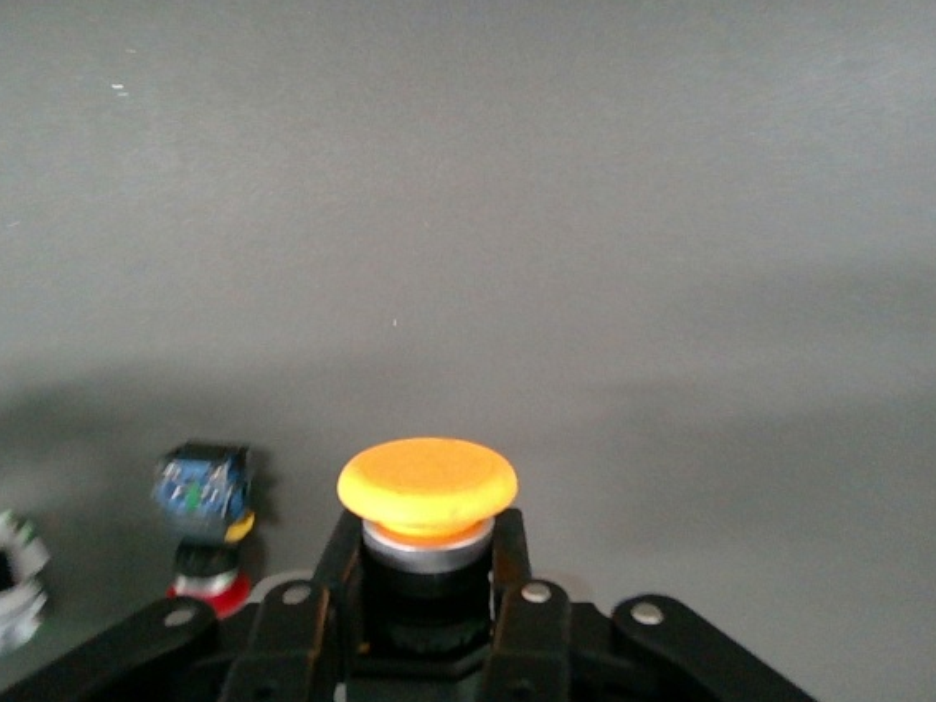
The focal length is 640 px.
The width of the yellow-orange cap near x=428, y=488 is 4cm.
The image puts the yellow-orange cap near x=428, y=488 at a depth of 14cm.
